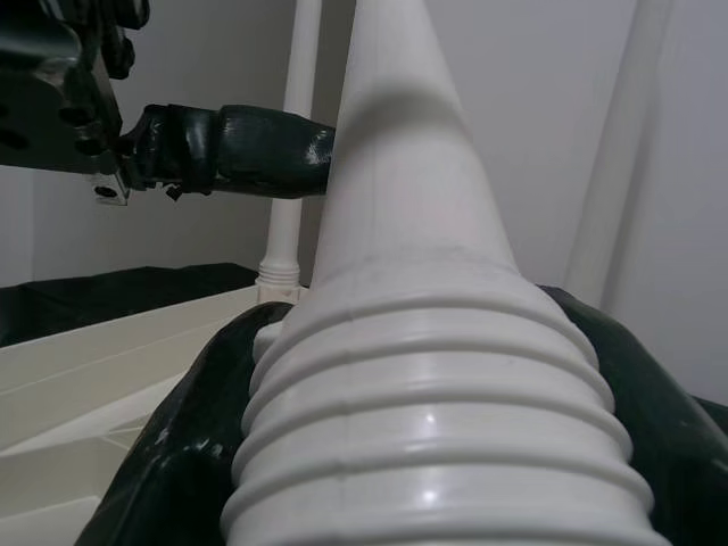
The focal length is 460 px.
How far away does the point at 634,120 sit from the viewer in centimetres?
43.7

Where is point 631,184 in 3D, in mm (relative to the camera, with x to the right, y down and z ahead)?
(272, -85, 464)

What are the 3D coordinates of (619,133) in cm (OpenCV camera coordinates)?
(25.0, -13.2, 44.7)

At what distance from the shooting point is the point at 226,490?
64 millimetres

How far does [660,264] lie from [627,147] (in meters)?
0.12

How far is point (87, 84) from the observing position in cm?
8.9

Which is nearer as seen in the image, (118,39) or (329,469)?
(329,469)

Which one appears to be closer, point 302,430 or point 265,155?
point 302,430

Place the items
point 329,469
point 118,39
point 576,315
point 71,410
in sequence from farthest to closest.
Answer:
point 71,410
point 118,39
point 576,315
point 329,469

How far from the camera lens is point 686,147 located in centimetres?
44.2

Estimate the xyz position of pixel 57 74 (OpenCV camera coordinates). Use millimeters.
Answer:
(-57, -36, 85)

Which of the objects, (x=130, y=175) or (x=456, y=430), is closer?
(x=456, y=430)

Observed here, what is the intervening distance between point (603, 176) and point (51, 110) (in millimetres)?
481

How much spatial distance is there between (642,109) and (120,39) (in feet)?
1.54

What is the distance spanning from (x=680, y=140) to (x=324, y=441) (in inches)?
20.43

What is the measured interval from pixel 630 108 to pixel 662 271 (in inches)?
6.41

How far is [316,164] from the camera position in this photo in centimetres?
11.5

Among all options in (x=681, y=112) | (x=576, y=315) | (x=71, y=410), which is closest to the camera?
(x=576, y=315)

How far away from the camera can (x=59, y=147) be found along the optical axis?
0.10m

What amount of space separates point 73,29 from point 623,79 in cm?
48.6

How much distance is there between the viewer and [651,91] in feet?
1.48

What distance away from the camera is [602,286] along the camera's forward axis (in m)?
0.45

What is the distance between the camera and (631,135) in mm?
441
